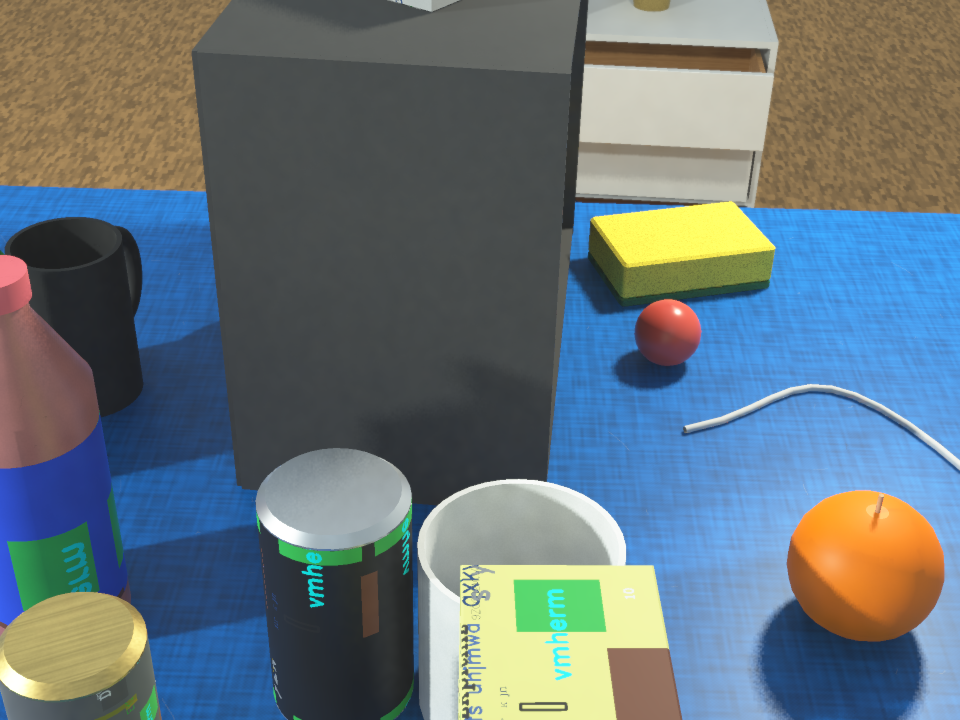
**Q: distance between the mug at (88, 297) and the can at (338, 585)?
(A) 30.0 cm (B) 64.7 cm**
A

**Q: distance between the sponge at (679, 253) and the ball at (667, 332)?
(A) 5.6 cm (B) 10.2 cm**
B

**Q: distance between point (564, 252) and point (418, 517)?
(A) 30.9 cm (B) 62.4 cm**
A

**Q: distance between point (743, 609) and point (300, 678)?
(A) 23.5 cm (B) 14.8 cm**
A

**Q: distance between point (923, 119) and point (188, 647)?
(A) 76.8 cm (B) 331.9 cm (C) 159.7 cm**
B

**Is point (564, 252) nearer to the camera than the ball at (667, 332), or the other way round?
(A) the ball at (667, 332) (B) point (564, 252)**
A

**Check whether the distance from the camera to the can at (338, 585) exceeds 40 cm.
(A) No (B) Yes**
B

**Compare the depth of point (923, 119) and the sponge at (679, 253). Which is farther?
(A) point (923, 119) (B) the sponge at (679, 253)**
A

